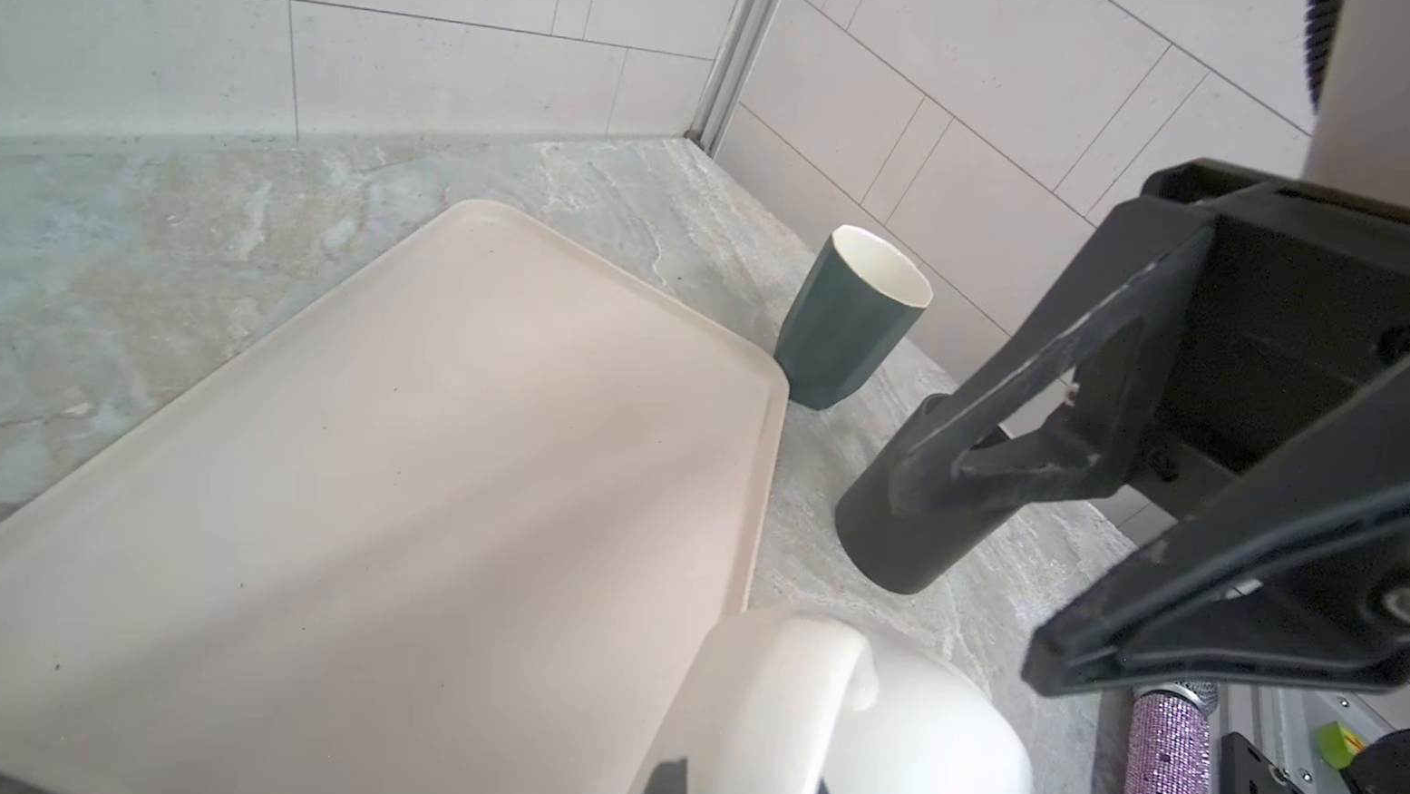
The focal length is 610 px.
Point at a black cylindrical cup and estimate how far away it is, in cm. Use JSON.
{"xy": [861, 299], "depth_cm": 40.4}
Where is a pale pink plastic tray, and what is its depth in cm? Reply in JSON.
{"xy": [329, 636], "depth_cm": 23.6}
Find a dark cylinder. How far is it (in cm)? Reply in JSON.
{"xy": [898, 549], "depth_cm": 37.6}
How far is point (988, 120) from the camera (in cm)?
60.1
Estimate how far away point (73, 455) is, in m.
0.24
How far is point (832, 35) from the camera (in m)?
0.66
